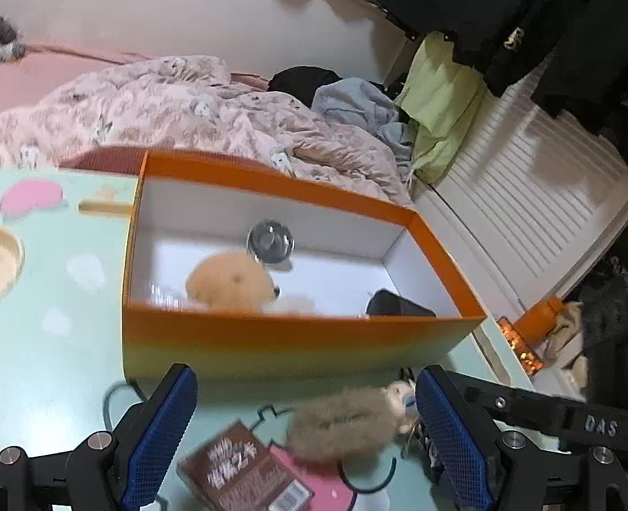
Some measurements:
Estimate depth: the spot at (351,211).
28.8 cm
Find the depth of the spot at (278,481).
13.6 cm
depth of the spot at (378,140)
117.6 cm
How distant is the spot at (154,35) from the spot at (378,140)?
96.4 cm
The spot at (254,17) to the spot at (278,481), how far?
144.5 cm
